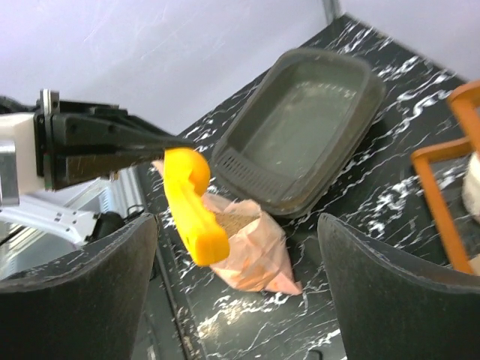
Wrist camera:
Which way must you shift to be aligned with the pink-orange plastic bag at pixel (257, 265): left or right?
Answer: From what I can see, right.
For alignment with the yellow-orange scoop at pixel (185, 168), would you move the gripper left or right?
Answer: Left, that's it.
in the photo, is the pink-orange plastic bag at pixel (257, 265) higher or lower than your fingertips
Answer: The pink-orange plastic bag at pixel (257, 265) is lower in the photo.
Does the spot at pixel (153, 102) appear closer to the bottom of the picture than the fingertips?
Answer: No.
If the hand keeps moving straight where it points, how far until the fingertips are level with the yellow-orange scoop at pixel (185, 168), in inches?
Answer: Close to 4.1 in.
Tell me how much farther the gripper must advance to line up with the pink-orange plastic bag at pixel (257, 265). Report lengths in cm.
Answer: 10.9 cm ahead.
